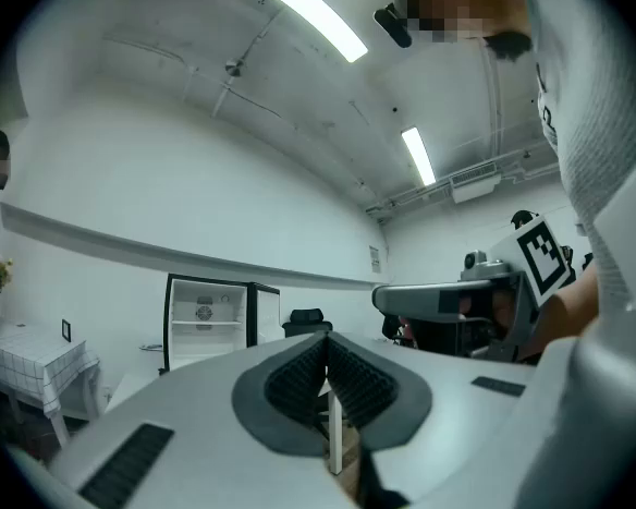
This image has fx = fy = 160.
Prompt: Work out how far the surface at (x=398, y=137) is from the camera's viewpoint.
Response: The surface at (x=398, y=137) appears at a camera distance of 2.08 metres.

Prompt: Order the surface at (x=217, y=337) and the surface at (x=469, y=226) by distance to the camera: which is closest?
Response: Between the surface at (x=217, y=337) and the surface at (x=469, y=226), the lens is nearest to the surface at (x=217, y=337).

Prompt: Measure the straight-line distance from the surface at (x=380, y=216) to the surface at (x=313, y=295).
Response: The straight-line distance between the surface at (x=380, y=216) and the surface at (x=313, y=295) is 2.71 metres.

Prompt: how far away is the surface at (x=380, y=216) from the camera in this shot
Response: The camera is separated from the surface at (x=380, y=216) by 3.75 metres.

